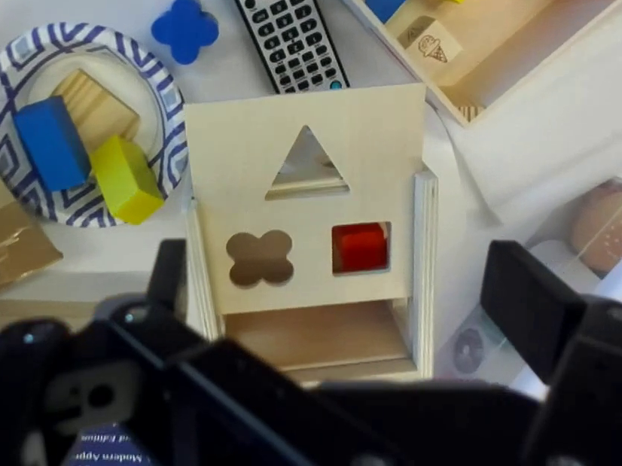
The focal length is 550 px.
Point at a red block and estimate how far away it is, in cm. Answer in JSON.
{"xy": [363, 247], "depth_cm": 32.2}
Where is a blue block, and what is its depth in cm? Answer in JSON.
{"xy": [186, 29], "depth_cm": 35.3}
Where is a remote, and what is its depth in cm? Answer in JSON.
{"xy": [282, 7], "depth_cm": 36.6}
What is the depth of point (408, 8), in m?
0.39
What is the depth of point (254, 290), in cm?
32.3
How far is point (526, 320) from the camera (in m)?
0.14
